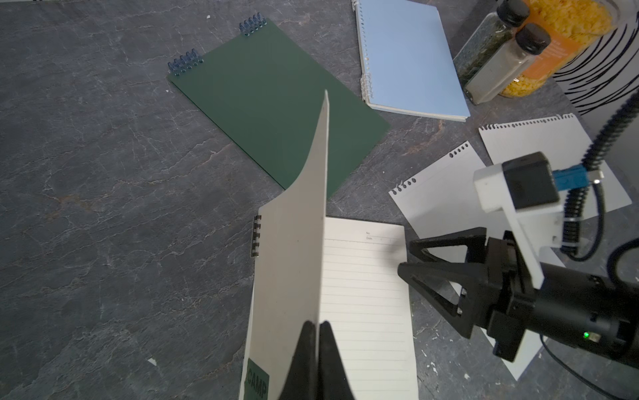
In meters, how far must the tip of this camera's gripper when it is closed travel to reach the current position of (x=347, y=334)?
0.171

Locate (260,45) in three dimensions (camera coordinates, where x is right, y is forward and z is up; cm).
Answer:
(-8.9, 34.9, 22.8)

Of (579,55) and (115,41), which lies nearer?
(115,41)

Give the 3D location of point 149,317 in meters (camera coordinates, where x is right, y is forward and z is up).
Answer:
(-0.161, 0.214, -0.103)

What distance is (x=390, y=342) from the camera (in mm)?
246

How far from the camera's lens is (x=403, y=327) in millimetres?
254

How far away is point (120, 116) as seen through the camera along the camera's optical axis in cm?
27.3

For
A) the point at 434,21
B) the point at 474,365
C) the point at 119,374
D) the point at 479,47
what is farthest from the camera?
the point at 434,21

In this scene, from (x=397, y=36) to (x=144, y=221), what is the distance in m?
0.485

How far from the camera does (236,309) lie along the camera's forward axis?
23.0 cm

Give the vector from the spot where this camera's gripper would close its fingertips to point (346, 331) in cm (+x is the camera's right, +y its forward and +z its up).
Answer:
(3.1, 14.6, -8.0)

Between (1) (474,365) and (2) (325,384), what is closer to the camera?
(2) (325,384)

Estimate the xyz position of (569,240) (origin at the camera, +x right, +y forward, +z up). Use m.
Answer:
(0.192, 0.170, -0.027)

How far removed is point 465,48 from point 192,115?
0.463 metres

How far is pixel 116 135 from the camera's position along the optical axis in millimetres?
264

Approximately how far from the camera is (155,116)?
28.1 cm

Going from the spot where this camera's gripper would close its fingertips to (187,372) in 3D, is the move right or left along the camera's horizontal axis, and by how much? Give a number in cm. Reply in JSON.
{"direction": "left", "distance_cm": 12.0}

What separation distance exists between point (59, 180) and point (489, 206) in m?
0.418

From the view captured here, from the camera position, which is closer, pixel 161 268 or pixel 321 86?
pixel 161 268

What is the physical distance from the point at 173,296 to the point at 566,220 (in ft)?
1.130

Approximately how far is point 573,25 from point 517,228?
364 mm

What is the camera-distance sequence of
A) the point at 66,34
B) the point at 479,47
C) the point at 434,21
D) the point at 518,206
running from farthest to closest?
the point at 434,21 > the point at 479,47 > the point at 66,34 > the point at 518,206

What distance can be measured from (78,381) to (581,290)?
415 millimetres

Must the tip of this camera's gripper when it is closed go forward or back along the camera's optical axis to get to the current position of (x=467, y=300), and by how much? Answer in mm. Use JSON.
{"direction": "forward", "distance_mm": 101}

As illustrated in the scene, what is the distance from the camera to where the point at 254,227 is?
25.7 cm

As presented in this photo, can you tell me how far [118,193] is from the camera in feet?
0.801

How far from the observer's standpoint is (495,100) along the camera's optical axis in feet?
1.370
